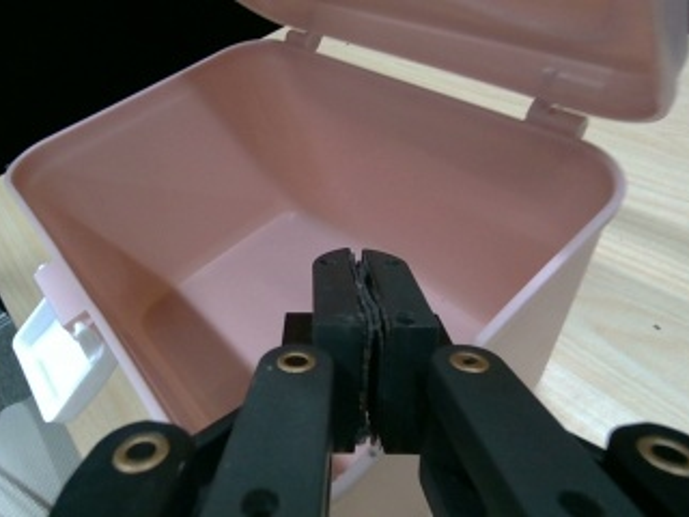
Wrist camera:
Prompt: How much distance separates the camera from pixel (205, 414)?
Response: 10 inches

Prompt: farther from camera: pixel (526, 276) than pixel (683, 218)? Return a boolean.
Response: False

Prompt: Range to pixel (242, 190)?
Response: 12 inches

Prompt: Estimate the camera's range to pixel (530, 190).
Response: 7 inches

Prompt: So how far away from us is pixel (330, 177) in this picture?
Response: 12 inches

Prompt: From where this photo was taken, how far away is pixel (151, 434)?
Response: 2 inches

